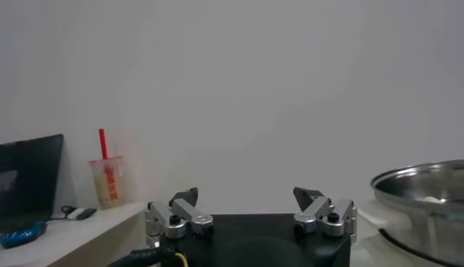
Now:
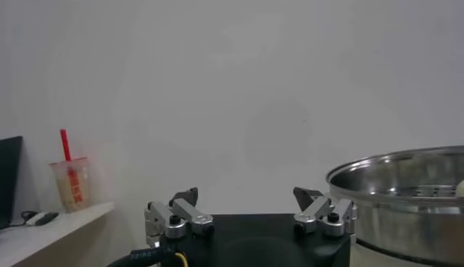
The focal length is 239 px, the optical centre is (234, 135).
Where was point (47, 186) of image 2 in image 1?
[84, 182]
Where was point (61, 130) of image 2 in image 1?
[100, 130]
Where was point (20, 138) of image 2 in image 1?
[61, 136]
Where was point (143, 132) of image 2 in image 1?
[177, 133]
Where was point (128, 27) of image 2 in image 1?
[166, 31]
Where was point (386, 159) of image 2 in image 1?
[435, 169]
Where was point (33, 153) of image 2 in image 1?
[73, 151]
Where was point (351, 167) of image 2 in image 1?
[397, 175]
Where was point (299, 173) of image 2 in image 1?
[333, 179]
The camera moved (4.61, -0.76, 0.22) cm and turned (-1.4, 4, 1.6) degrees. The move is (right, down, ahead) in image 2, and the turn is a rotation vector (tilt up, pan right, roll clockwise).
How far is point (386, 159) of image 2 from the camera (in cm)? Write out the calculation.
Match in image 1: (435, 169)
Lens distortion: small
Without the rotation = (435, 169) rotated by (1.4, -4, -1.6) degrees = (408, 156)
Disparity in x = 408 - 386 = 22 px
Pixels from centre = 408 - 234 = 174 px
Depth = (focal length * move right - pixels from centre * move ahead) / disparity = (239 * 4.61 - 174 * 0.22) / 22 = (1101.79 - 38.28) / 22 = 1063.51 / 22 = 48.3 cm
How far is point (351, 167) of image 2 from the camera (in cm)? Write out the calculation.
Match in image 1: (397, 175)
Lens distortion: small
Without the rotation = (397, 175) rotated by (1.4, -4, -1.6) degrees = (374, 163)
Disparity in x = 374 - 351 = 23 px
Pixels from centre = 374 - 234 = 140 px
Depth = (focal length * move right - pixels from centre * move ahead) / disparity = (239 * 4.61 - 140 * 0.22) / 23 = (1101.79 - 30.8) / 23 = 1070.99 / 23 = 46.6 cm
